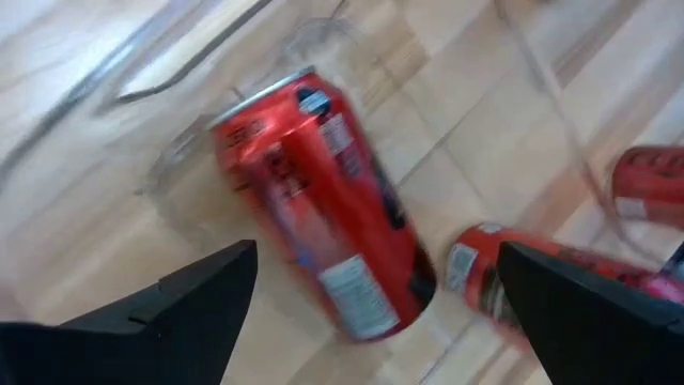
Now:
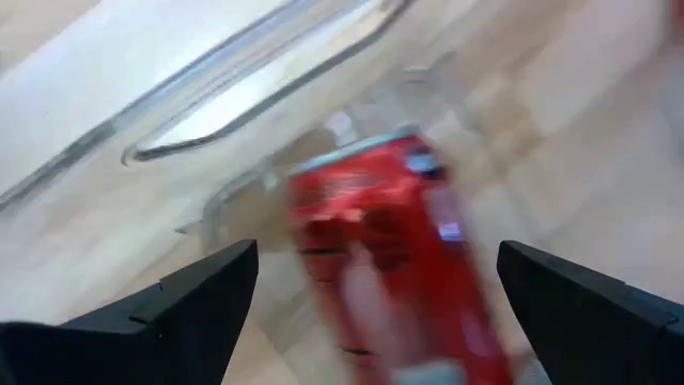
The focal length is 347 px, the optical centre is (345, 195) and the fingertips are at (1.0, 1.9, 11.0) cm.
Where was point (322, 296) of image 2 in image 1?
[257, 218]
